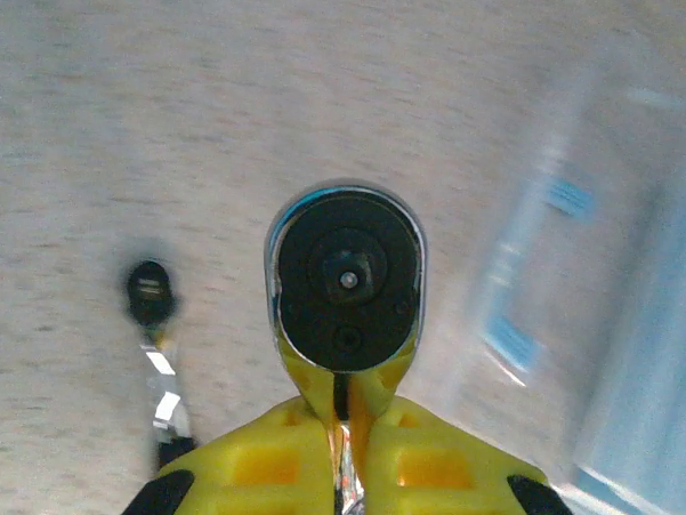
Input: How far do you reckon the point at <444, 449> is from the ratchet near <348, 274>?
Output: Approximately 0.03m
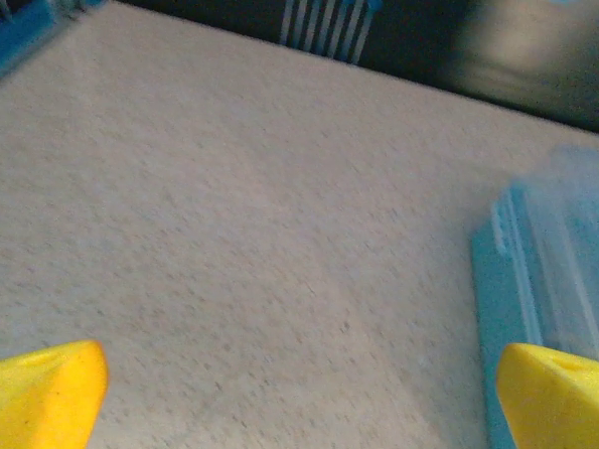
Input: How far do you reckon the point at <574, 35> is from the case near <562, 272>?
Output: Approximately 0.41m
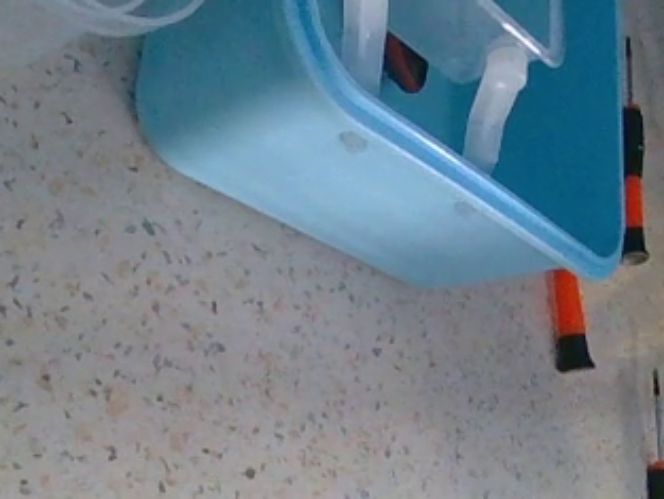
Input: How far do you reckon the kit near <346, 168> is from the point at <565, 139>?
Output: Approximately 0.12m
